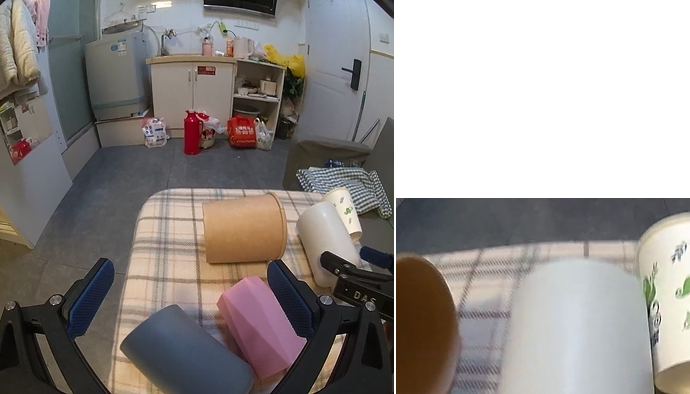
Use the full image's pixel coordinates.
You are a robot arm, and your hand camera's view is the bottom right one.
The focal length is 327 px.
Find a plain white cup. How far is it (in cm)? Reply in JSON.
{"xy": [575, 384], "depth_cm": 11.2}
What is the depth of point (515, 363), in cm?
12.6
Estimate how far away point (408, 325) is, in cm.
16.8
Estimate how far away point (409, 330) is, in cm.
16.8
